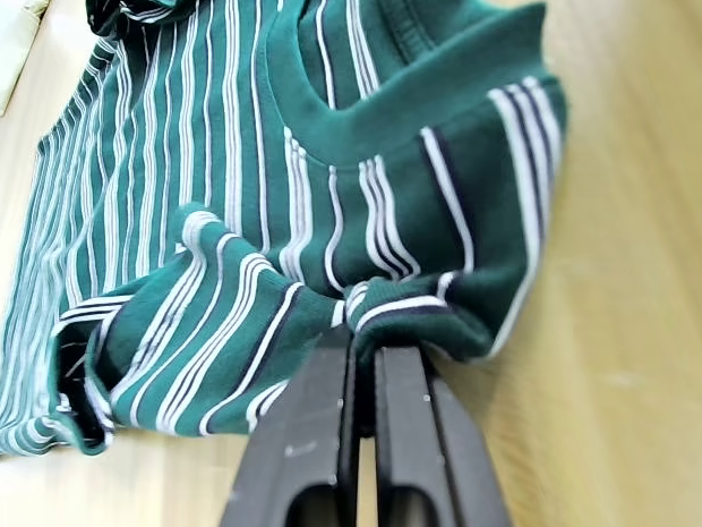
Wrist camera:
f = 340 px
(1) the camera and pixel (609, 288) less than 6 centimetres apart?
Solution: No.
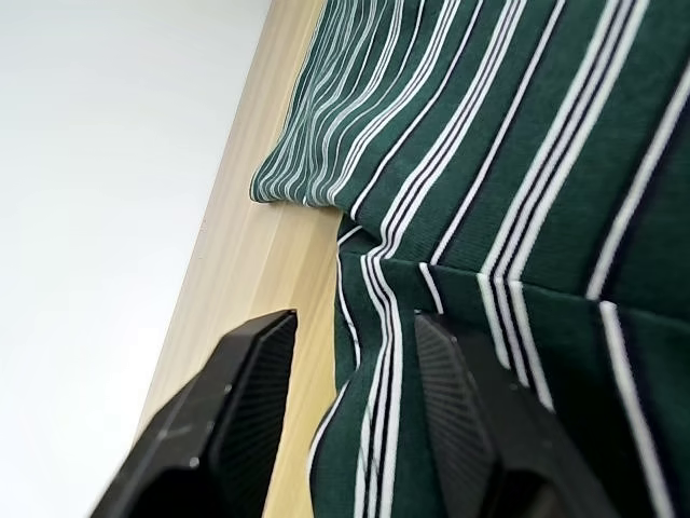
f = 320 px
(2) the camera and pixel (98, 416) less than 120 centimetres apart?
Solution: Yes.
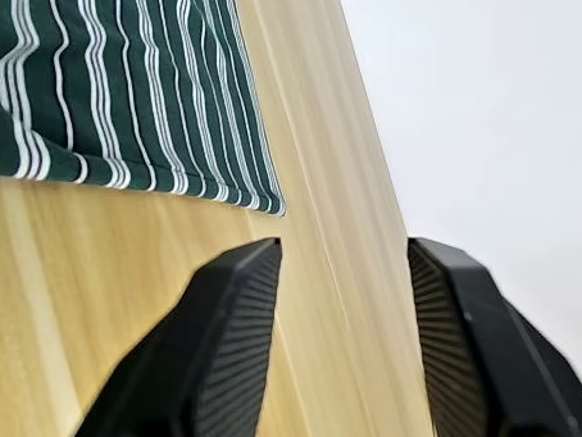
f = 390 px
(3) the camera and pixel (344, 42) less than 32 centimetres apart?
Solution: No.
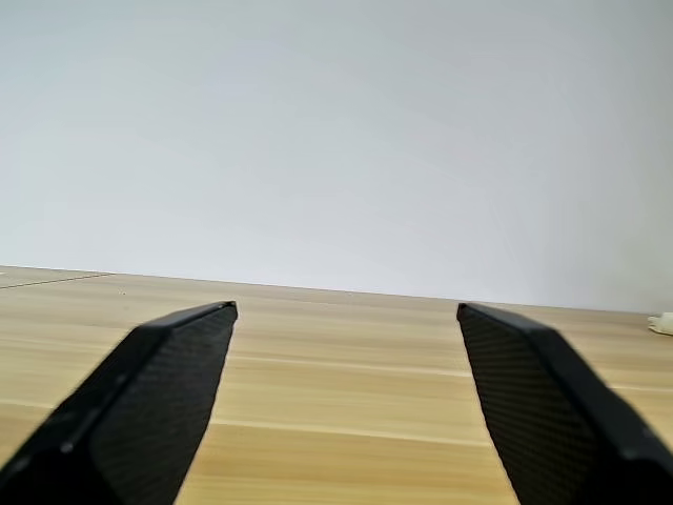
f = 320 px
(4) the camera and pixel (225, 118) less than 30 centimetres apart?
Solution: No.
